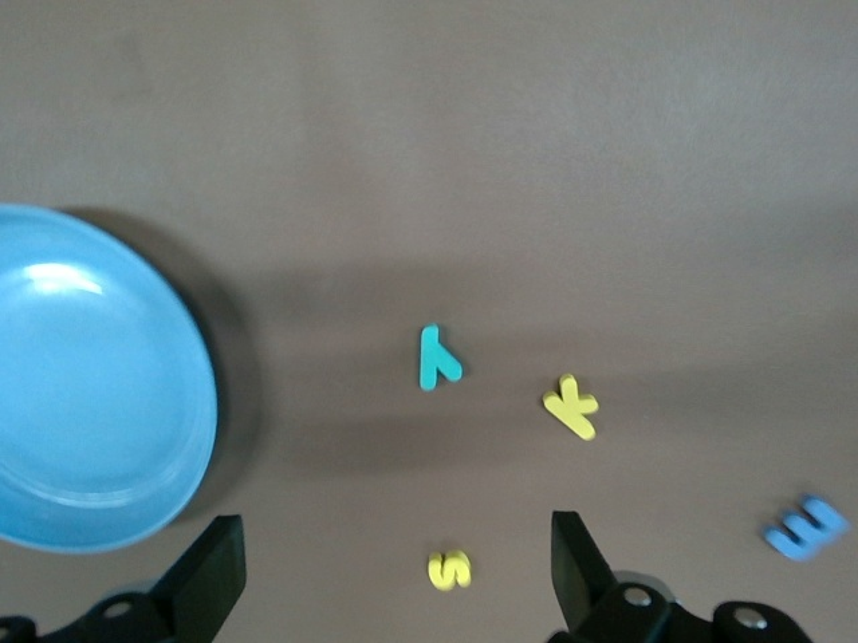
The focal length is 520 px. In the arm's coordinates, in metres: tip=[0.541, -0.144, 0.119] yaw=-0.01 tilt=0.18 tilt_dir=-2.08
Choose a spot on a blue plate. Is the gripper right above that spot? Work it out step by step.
Blue plate: pixel (109, 394)
Spot straight below the gripper: (434, 385)
Offset right in the image ~ -0.190 m
Offset up in the image ~ -0.008 m
Image right, in the arm's axes = (cos(yaw), sin(yaw)) = (cos(-0.01), sin(-0.01)) = (1.000, -0.010)
Image up, in the arm's axes = (-sin(yaw), cos(yaw)) = (0.010, 1.000)
Move = offset right * image right + offset up * image up = -0.190 * (1.000, -0.010) + (-0.008) * (0.010, 1.000) = (-0.190, -0.006) m
Goal = tip + move = (0.541, -0.144) + (-0.190, -0.006) = (0.351, -0.150) m
Length of the move = sqrt((-0.190)**2 + (-0.006)**2) = 0.190 m
Lined up (within 0.02 m)? 0.190 >= 0.02, so no
